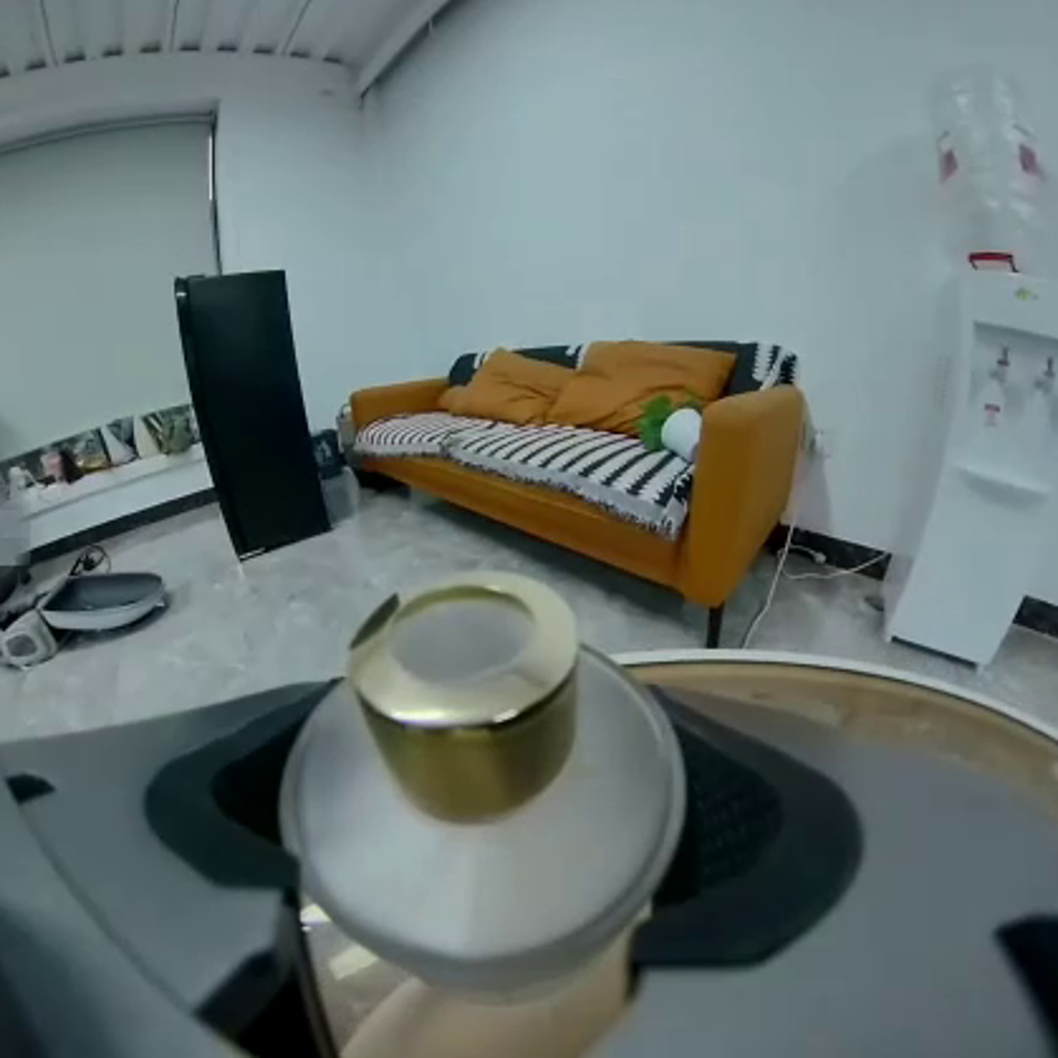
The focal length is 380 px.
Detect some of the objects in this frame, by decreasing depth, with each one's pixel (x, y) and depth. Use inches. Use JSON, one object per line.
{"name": "orange pillow", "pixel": [513, 387], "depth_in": 60.0}
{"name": "black cabinet", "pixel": [248, 402], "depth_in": 51.4}
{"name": "orange pillow", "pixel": [612, 385], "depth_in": 46.9}
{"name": "green and white plush toy", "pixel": [665, 422], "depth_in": 33.5}
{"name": "striped blanket", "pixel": [614, 473], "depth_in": 32.6}
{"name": "orange sofa", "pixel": [748, 448], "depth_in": 22.9}

